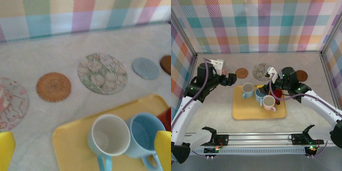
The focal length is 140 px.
Depth estimate for the yellow plastic tray at x=69, y=144, please.
Options: 356 mm | 221 mm

356 mm

Which of pixel x=83, y=158 and pixel x=112, y=35 is at the greater distance from the camera?
Options: pixel x=112, y=35 | pixel x=83, y=158

pixel x=112, y=35

Pixel x=54, y=56: less than 1000 mm from camera?
Options: Yes | No

Yes

